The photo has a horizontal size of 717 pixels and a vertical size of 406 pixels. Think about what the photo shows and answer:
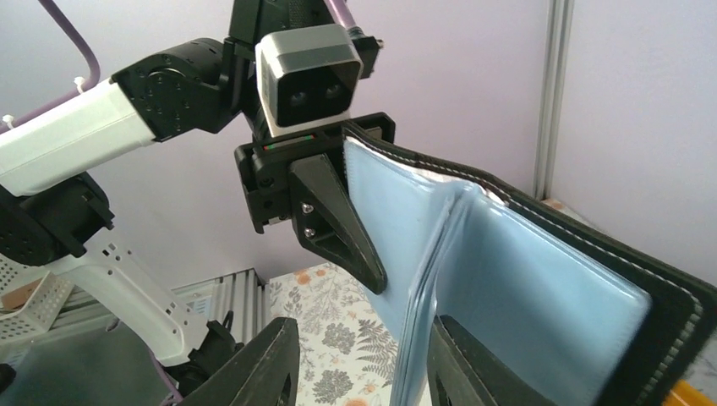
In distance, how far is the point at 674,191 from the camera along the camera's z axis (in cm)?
58.0

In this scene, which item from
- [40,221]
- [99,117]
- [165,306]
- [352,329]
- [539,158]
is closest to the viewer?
[99,117]

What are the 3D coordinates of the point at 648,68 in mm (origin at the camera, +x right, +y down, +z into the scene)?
(456, -217, 569)

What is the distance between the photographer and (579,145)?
2.488ft

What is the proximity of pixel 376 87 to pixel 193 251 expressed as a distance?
51.8 centimetres

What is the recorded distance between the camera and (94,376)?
2.155 ft

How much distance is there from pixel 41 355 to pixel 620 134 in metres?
1.190

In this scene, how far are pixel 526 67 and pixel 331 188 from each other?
0.709 meters

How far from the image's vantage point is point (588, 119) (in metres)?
0.715

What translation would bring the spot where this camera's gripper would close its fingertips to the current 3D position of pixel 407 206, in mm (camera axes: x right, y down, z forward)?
(18, -34, 56)

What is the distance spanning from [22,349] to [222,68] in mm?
863

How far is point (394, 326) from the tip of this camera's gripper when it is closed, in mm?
97

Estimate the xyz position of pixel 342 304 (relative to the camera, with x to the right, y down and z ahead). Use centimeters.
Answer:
(-3.4, 19.2, 70.7)

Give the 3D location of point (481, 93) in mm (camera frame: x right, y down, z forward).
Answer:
(251, -233, 748)

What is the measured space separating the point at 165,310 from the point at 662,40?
0.796m

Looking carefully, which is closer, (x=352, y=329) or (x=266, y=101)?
(x=266, y=101)

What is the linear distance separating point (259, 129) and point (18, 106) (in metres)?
0.587

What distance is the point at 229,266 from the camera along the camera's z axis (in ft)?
2.701

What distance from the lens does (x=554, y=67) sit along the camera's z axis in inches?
28.94

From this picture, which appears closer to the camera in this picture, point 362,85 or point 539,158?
point 362,85

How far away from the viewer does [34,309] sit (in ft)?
2.480

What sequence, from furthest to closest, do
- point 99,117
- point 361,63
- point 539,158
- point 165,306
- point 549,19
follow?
point 539,158 → point 549,19 → point 165,306 → point 99,117 → point 361,63

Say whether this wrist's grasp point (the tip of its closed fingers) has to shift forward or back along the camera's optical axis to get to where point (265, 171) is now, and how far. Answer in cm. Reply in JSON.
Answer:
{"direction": "forward", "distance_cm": 10.3}

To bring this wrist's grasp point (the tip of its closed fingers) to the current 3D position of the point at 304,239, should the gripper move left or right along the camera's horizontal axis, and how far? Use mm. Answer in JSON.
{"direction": "left", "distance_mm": 37}

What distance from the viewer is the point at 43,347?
73.9 cm

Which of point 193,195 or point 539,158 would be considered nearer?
point 193,195

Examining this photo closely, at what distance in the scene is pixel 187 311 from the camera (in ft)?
1.579
